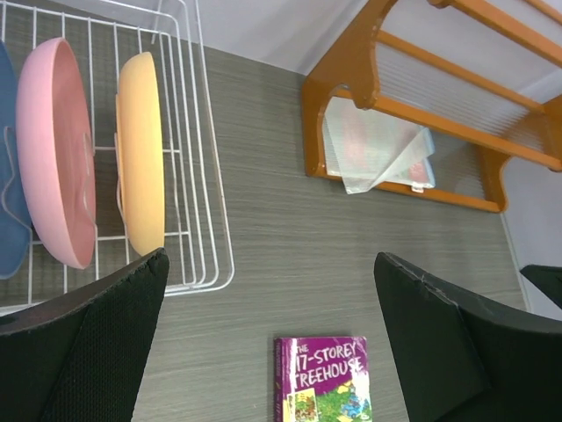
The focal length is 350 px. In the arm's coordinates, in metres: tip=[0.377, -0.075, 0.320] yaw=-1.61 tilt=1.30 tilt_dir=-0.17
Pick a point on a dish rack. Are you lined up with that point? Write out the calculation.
Dish rack: at (206, 175)
Going straight down, the gripper lands at: (163, 319)
Error right in the picture ≈ 0.033 m
Error up in the picture ≈ 0.192 m
Picture right, in the arm's axes = (cos(yaw), sin(yaw)) = (cos(-1.61), sin(-1.61)) = (-0.039, -0.999)
Picture up, in the arm's axes = (-sin(yaw), cos(yaw)) = (0.999, -0.039)
Move = error right * picture right + error up * picture up = 0.033 * (-0.039, -0.999) + 0.192 * (0.999, -0.039) = (0.191, -0.040) m
New position = tip + move = (0.377, -0.075) + (0.191, -0.040) = (0.568, -0.115) m
Length of the move = sqrt(0.191^2 + (-0.040)^2) = 0.195 m
Lined up (within 0.02 m)? 0.195 >= 0.02, so no
